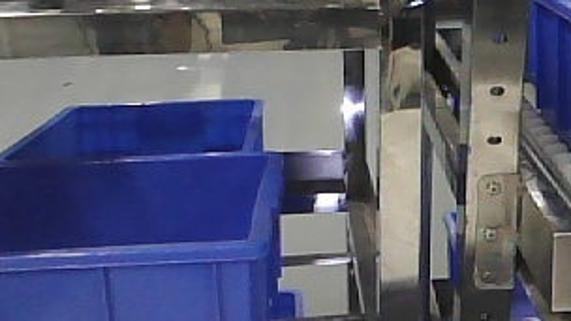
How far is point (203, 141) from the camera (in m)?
1.585
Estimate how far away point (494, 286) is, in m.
0.913
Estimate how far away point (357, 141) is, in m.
1.678
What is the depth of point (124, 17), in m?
0.751
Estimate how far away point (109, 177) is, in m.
1.152
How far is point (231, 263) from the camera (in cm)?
84.5
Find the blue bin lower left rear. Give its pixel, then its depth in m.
(169, 128), 1.584 m
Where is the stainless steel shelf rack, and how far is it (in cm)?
(468, 263), 90.2 cm
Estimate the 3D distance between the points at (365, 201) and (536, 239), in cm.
73.6
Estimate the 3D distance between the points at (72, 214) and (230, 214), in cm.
19.7
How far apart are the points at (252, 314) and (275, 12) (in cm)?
29.5
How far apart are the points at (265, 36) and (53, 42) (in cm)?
17.1
